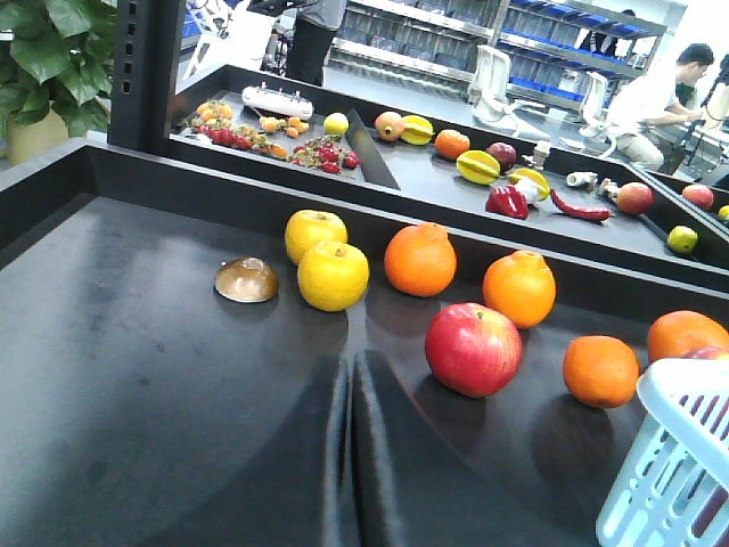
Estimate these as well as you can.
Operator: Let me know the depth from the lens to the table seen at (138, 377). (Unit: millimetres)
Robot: It's roughly 487 mm from the lens.
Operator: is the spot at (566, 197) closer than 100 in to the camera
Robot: Yep
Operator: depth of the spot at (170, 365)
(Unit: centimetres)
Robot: The depth is 51.0 cm.
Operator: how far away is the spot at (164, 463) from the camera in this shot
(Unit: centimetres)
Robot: Maybe 41.5 cm.
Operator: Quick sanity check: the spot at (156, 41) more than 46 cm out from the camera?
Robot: Yep
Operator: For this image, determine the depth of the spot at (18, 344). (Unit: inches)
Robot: 19.2 in, roughly.
